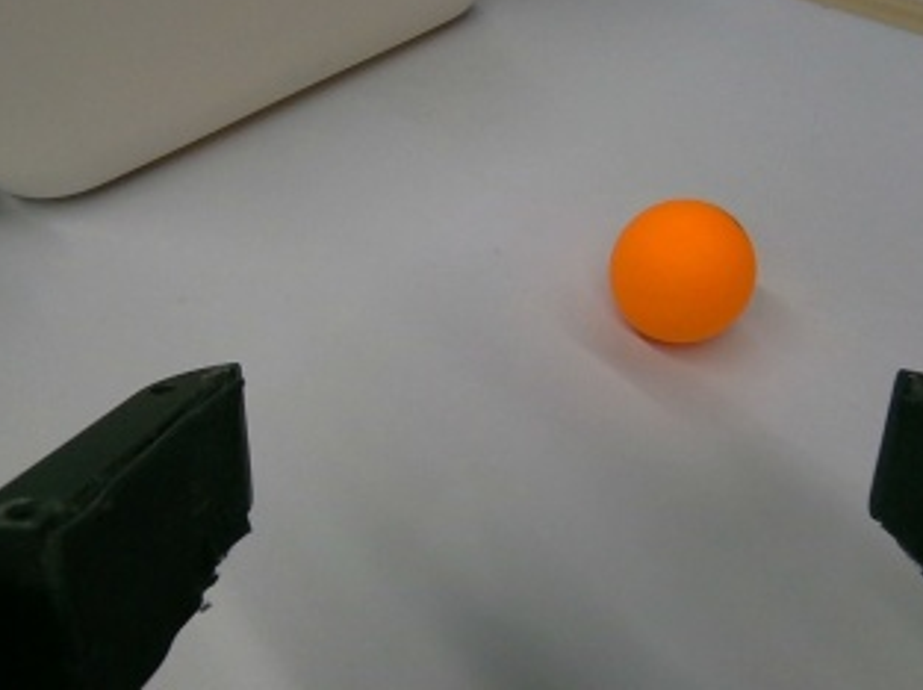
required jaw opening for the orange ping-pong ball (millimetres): 38
